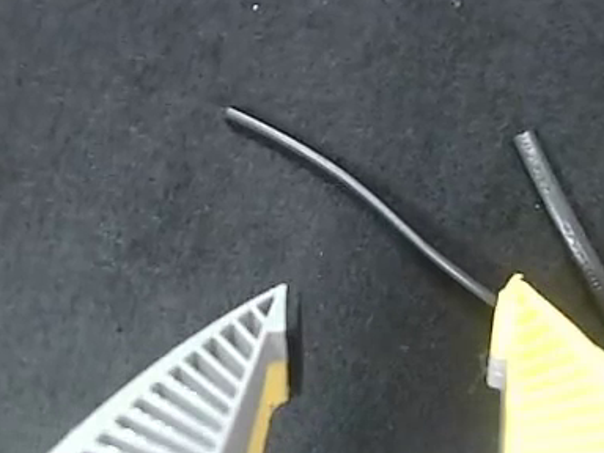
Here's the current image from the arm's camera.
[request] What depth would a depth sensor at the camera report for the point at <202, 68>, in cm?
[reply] 16.3 centimetres
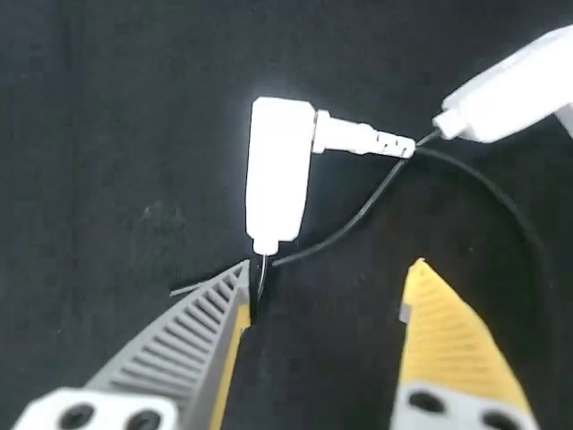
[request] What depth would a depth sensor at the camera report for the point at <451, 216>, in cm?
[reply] 16.4 centimetres
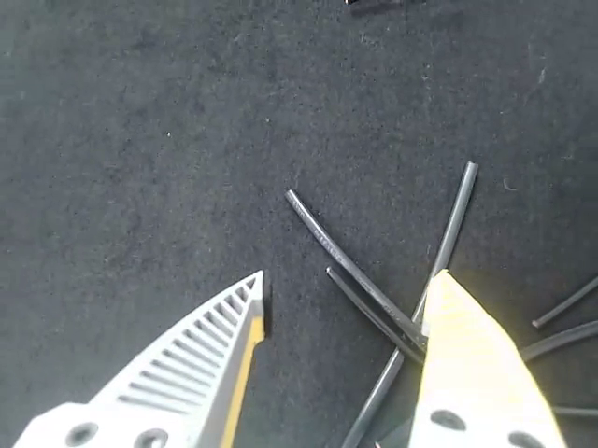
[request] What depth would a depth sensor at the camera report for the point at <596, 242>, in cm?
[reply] 16.3 centimetres
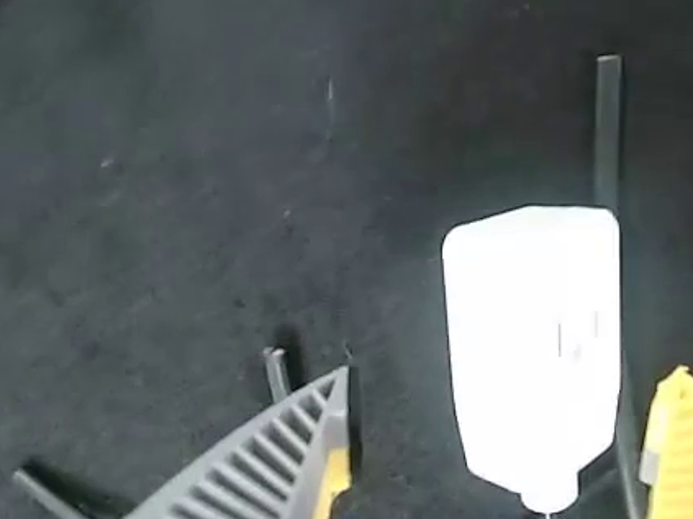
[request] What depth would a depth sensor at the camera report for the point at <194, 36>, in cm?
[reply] 14.0 centimetres
